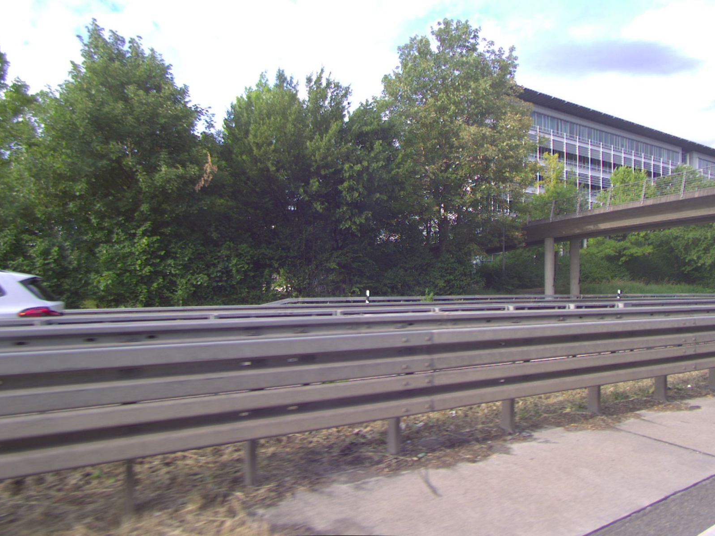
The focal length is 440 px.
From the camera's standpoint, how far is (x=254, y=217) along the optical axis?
1972 cm

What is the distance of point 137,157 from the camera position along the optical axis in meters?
16.1

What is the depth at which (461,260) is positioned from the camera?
25507 millimetres

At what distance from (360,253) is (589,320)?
18.1 metres

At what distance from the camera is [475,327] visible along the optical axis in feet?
12.3

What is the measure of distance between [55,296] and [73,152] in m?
12.2

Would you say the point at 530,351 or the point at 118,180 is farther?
the point at 118,180

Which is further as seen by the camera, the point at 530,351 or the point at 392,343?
the point at 530,351

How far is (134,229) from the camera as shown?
17061mm

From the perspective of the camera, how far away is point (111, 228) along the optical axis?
56.5 feet

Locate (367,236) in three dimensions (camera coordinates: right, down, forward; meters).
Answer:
(0.47, -1.52, 22.61)

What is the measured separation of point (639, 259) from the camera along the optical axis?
48.6 meters

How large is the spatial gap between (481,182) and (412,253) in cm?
513

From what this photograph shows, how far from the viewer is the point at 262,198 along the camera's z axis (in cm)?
1840

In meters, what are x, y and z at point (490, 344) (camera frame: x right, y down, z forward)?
(1.17, 0.65, 3.89)

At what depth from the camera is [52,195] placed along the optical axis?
57.2 feet

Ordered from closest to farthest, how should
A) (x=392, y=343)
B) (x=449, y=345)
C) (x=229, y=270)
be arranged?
(x=392, y=343), (x=449, y=345), (x=229, y=270)

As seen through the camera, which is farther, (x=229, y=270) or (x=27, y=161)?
(x=229, y=270)

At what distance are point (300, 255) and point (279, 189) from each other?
3.17 m

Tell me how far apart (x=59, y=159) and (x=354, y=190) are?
1062cm

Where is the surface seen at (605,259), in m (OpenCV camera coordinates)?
(24.43, -0.76, 44.07)

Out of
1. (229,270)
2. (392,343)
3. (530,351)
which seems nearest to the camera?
(392,343)

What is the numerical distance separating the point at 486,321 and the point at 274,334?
6.68 feet
